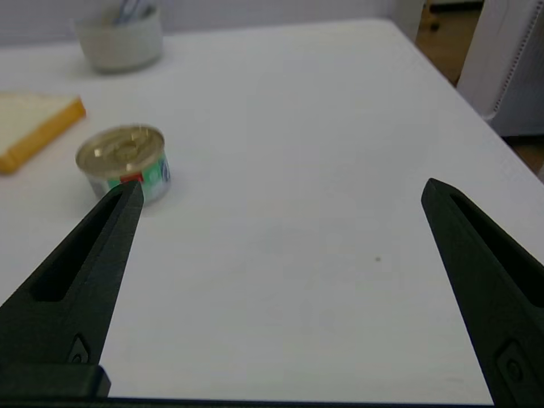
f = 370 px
Input: Give me the range from the camera to the spot at pixel (474,141).
Output: Approximately 32.8 cm
Input: Depth reading at the spot at pixel (404,94)?
Output: Approximately 39.7 cm
Input: What's the range from the camera to the spot at pixel (443,156)?
Output: Approximately 31.2 cm
Input: how far away is the spot at pixel (125,326) from the camera in this shot
Output: Approximately 20.4 cm
Input: At what distance from the camera does the spot at pixel (235,137) appear?
Output: Approximately 34.1 cm
Input: Say which is nearer to the lens: the spot at pixel (140,155) or the spot at pixel (181,361).
Output: The spot at pixel (181,361)
Input: Distance, the spot at pixel (235,137) to the spot at pixel (140,155)?
Output: Approximately 10.1 cm
